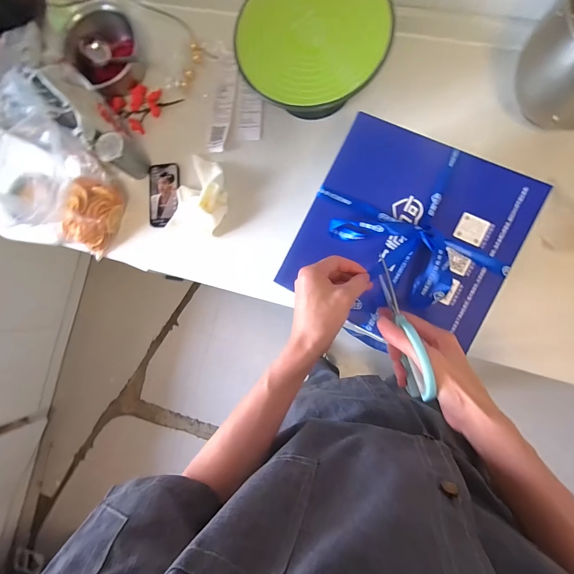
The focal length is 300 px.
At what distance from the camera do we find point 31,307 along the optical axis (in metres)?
1.343

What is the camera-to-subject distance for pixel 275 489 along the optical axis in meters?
0.255

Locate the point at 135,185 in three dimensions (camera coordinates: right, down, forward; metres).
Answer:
(-0.373, -0.249, 0.743)

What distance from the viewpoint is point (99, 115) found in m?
0.639

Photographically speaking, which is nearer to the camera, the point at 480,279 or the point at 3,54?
the point at 480,279

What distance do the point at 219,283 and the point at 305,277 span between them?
1.384ft

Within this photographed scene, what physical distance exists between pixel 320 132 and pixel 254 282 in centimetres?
37.1

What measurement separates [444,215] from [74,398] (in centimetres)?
189.7

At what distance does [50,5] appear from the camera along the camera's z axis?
2.400ft

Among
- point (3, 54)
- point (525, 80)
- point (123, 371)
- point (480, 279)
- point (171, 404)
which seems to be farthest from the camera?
point (123, 371)

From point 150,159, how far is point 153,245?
8.11 inches

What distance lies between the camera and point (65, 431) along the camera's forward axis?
1.582 meters

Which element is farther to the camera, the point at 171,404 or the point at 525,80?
the point at 171,404

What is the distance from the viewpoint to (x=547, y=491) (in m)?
0.269

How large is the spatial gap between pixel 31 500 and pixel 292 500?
2030mm

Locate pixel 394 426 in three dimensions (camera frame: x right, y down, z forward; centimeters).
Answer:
(14.4, 18.7, 40.9)

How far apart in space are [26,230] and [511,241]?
101.6 centimetres

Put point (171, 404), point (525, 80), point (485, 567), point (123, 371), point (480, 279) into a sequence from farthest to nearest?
point (123, 371) → point (171, 404) → point (525, 80) → point (480, 279) → point (485, 567)

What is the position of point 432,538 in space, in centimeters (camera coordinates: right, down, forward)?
(10.1, 17.4, 21.2)

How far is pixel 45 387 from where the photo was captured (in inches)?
58.82

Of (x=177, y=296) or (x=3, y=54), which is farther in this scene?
(x=177, y=296)

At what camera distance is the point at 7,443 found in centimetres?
130.7

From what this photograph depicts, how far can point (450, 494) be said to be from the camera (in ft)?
0.825
